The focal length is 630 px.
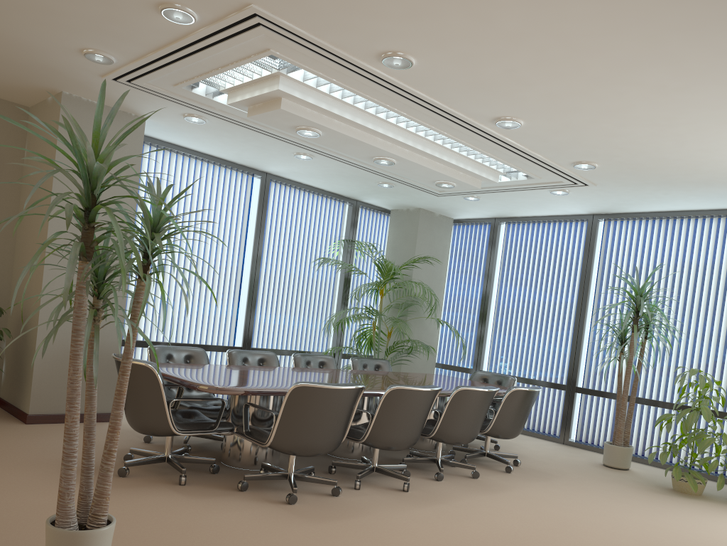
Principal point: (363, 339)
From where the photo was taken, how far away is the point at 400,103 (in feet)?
16.2

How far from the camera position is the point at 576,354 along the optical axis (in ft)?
27.0

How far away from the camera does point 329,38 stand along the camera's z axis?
393 centimetres

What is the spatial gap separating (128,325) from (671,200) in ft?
21.1

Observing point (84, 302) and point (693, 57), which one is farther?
point (693, 57)

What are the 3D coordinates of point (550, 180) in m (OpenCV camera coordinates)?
(2.01, -1.71, 6.72)

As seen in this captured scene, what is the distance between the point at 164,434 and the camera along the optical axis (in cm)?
443

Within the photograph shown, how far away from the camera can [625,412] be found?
6.96m

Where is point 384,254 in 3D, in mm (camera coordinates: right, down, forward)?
(329, -1330, 9827)

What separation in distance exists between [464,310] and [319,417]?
582 cm

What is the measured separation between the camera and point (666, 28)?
10.9 feet

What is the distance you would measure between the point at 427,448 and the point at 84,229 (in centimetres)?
498

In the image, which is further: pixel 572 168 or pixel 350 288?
pixel 350 288

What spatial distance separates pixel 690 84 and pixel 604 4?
1.18m

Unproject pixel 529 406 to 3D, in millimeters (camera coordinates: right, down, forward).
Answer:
(1637, 657, 6183)

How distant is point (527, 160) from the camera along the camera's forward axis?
6.02m

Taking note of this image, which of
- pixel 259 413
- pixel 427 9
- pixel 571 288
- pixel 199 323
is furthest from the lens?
pixel 571 288

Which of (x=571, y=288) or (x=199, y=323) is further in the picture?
(x=571, y=288)

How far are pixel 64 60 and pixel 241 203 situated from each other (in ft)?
10.4

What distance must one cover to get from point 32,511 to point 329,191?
6183 millimetres

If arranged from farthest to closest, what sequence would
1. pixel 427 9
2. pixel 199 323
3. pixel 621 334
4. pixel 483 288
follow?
pixel 483 288 → pixel 199 323 → pixel 621 334 → pixel 427 9

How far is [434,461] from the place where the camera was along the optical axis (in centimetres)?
580

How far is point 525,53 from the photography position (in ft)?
12.5
